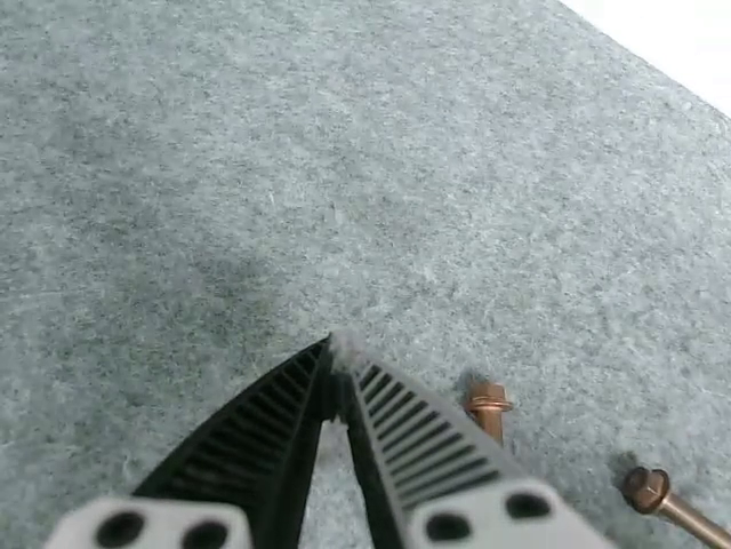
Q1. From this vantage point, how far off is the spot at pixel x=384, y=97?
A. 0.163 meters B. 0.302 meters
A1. B.

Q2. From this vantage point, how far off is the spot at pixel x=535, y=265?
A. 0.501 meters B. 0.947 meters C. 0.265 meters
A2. C.

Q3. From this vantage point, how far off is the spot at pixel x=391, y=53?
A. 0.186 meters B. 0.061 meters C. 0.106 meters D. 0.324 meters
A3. D.

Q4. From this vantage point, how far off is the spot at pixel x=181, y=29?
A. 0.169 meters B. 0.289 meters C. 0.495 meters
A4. B.

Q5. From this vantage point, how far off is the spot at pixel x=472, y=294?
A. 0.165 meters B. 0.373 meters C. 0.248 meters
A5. C.

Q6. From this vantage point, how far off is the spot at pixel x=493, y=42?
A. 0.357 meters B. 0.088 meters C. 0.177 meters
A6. A.

